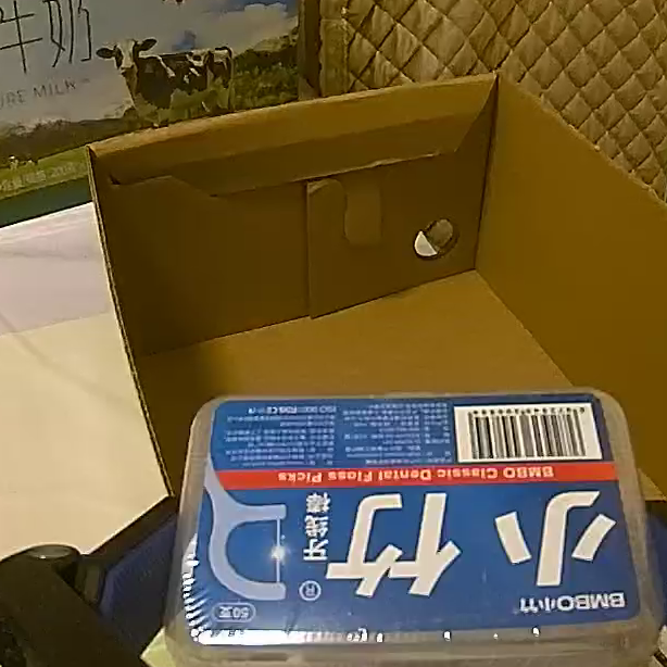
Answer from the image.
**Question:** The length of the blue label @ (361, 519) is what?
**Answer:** Approximately 0.071 m.

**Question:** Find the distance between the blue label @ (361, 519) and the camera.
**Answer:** I'd estimate 0.129 m.

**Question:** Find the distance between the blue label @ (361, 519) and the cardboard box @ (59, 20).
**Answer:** The distance is about 0.418 m.

